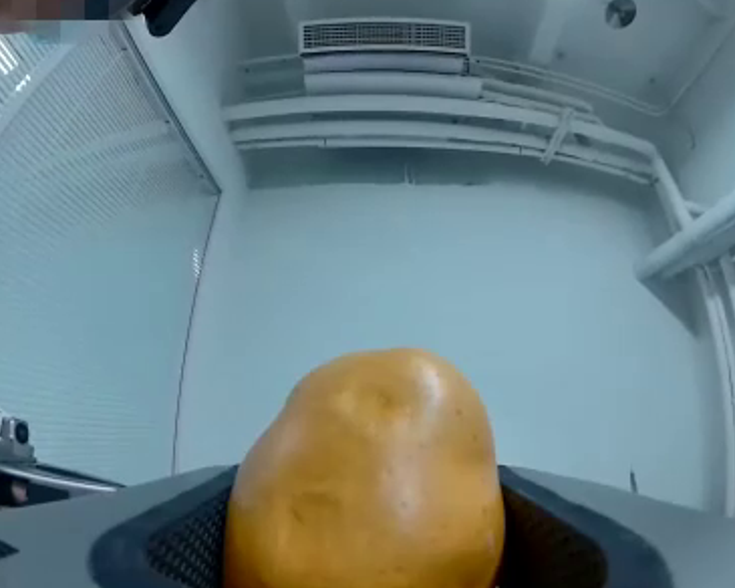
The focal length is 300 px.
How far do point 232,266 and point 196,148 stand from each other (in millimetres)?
739

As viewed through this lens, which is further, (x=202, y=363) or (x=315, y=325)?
(x=315, y=325)

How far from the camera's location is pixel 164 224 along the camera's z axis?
1195 millimetres

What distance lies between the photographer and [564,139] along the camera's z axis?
1.73 meters

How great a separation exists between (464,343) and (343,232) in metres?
0.99

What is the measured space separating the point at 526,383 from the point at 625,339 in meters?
0.81

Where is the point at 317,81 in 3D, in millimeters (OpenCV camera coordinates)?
(-286, -1206, 1538)

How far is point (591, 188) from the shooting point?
80.69 inches

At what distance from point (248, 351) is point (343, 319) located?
1.835 feet

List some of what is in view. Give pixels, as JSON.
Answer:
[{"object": "food", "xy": [365, 520]}]

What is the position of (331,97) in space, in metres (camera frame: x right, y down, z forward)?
(-0.207, -1.115, 1.571)

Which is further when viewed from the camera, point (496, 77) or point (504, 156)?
point (504, 156)

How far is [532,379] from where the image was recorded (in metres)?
1.51

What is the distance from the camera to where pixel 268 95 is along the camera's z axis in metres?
1.93

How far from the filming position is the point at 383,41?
135.0 cm

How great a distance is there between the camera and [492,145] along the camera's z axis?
1.80 m

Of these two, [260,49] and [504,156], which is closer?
[260,49]

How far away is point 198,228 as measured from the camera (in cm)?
147.3
